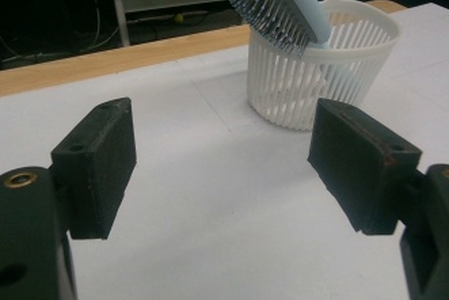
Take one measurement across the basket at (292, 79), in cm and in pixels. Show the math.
True size ≈ 15.8 cm
Edge pixels: (248, 101), (388, 17)
Size in the image = sqrt((388 - 248)^2 + (101 - 17)^2) = 163 px
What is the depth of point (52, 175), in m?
0.074
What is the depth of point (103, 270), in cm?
19.8
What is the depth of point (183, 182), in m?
0.253
